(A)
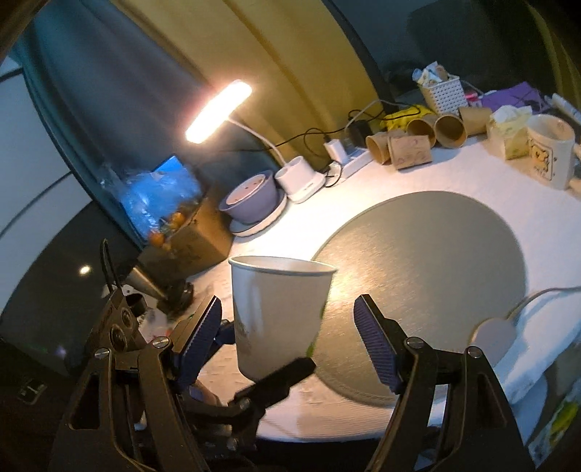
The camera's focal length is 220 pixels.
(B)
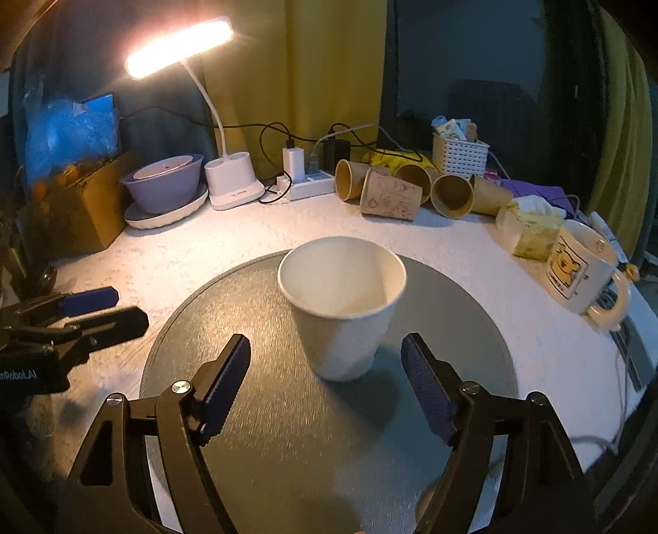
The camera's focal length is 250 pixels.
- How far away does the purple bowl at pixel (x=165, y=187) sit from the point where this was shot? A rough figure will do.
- 337 millimetres
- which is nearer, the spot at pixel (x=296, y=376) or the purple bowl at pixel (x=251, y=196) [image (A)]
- The spot at pixel (x=296, y=376)
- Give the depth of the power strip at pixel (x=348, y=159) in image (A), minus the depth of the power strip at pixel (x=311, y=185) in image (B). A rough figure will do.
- 77 millimetres
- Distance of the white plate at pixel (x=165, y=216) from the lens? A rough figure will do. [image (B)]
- 345 millimetres
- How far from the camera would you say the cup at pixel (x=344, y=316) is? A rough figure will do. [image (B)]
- 112 millimetres
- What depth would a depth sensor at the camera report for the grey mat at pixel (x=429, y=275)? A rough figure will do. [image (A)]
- 218 millimetres
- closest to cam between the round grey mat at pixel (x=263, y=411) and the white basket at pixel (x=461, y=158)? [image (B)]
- The round grey mat
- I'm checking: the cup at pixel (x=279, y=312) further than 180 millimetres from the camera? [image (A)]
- No
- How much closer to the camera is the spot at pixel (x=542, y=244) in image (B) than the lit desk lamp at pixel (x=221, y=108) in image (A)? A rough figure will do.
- 101 millimetres
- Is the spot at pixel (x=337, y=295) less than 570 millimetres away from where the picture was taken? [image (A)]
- Yes
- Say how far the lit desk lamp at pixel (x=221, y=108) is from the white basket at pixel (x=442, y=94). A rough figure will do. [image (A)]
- 487 millimetres
